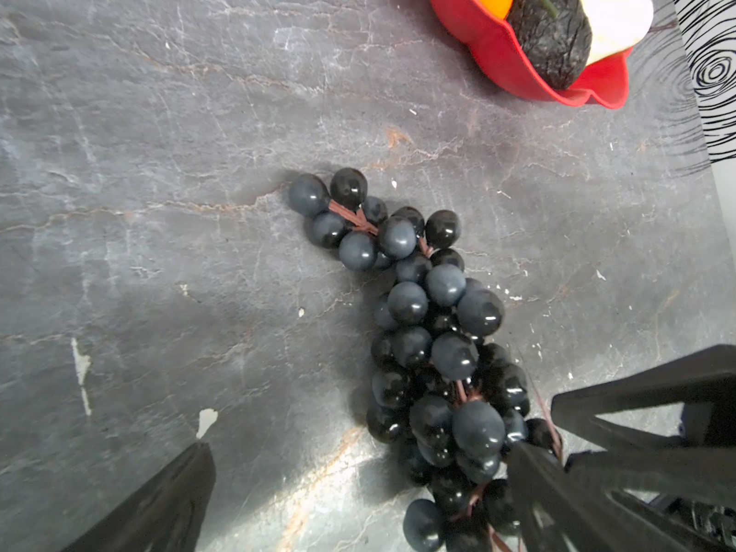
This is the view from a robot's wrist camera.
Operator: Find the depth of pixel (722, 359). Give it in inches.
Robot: 5.4 inches
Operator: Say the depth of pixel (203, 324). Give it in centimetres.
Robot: 12.6 centimetres
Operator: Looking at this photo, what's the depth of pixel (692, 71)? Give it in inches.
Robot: 22.9 inches
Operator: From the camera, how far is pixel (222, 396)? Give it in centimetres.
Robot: 12.5 centimetres
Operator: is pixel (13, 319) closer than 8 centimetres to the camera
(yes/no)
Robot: No
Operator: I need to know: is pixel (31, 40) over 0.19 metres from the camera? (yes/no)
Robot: No
